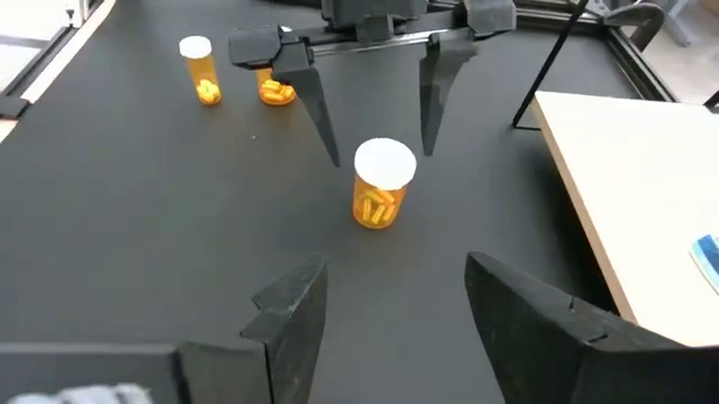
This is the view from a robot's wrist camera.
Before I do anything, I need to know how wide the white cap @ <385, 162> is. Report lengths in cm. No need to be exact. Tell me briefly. To fit around the white cap @ <385, 162>, the fingers should spread 5 centimeters.
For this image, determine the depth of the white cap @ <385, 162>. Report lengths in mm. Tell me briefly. Measured from the camera, the white cap @ <385, 162> is 267 millimeters away.
